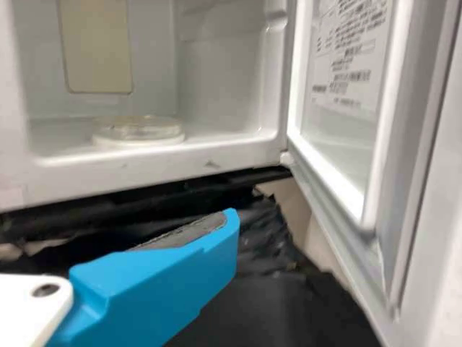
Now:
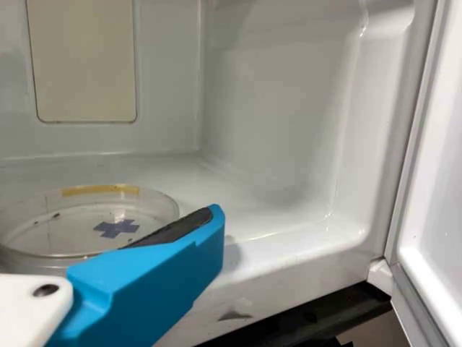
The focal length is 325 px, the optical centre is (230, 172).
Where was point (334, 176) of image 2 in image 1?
[260, 107]
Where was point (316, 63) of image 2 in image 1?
[246, 47]
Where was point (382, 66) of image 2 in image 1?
[276, 45]
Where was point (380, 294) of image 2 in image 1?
[286, 170]
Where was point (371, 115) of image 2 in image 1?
[274, 71]
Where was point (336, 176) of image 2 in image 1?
[260, 108]
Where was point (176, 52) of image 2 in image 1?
[159, 46]
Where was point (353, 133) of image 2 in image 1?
[267, 82]
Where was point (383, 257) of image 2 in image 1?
[287, 149]
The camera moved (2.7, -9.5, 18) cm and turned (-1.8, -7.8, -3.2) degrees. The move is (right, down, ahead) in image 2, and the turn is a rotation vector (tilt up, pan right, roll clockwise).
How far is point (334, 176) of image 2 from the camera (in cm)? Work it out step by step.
In image 1: (260, 107)
Lens distortion: small
With the camera's turn undone = (260, 107) rotated by (1.8, 7.8, 3.2) degrees = (310, 98)
Shift in y = 98 - 176 = -78 px
Pixels from centre = 98 - 172 = -74 px
Depth = (focal length * move down - pixels from centre * move ahead) / shift = (325 * (-9.5) - (-74) * 18) / (-78) = (-3087.5 - (-1332)) / (-78) = -1755.5 / (-78) = 22.5 cm
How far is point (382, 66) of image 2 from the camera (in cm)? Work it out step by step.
In image 1: (276, 45)
Lens distortion: small
With the camera's turn undone = (276, 45) rotated by (1.8, 7.8, 3.2) degrees = (331, 33)
Shift in x = 331 - 382 = -51 px
Pixels from centre = 331 - 230 = 101 px
Depth = (focal length * move right - pixels from centre * move ahead) / shift = (325 * 2.7 - 101 * 18) / (-51) = (877.5 - 1818) / (-51) = -940.5 / (-51) = 18.4 cm
